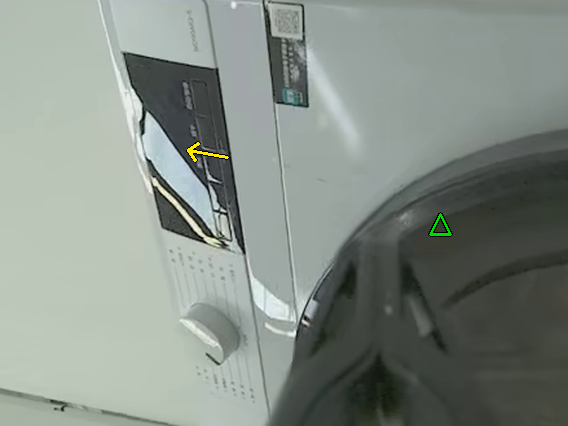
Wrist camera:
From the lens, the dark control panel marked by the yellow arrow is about 47 centimetres away.
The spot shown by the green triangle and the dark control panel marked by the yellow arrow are 19 centimetres apart.
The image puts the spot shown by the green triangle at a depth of 37 centimetres.
